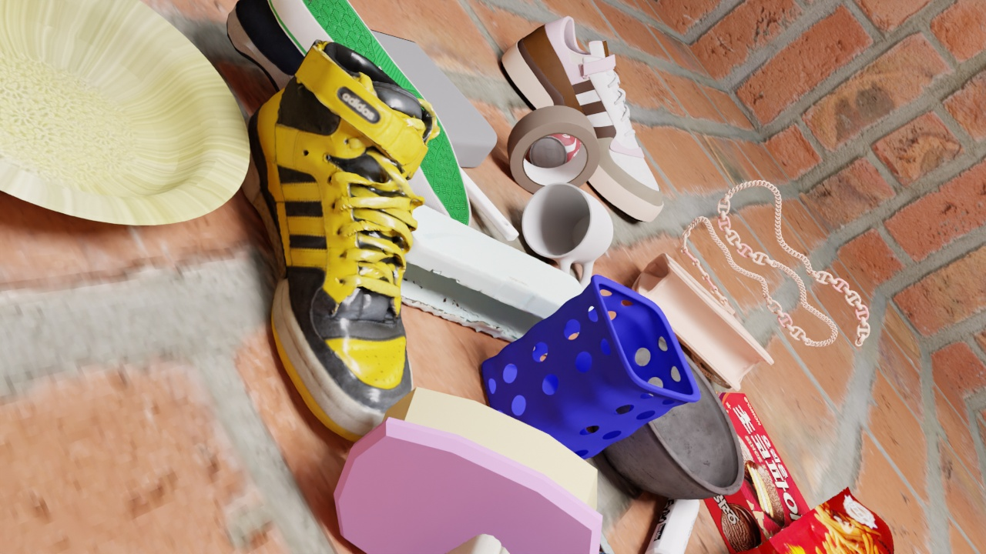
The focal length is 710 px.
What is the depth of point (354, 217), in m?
0.366
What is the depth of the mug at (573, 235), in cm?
68.8
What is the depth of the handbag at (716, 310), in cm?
76.3
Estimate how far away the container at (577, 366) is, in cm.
48.7
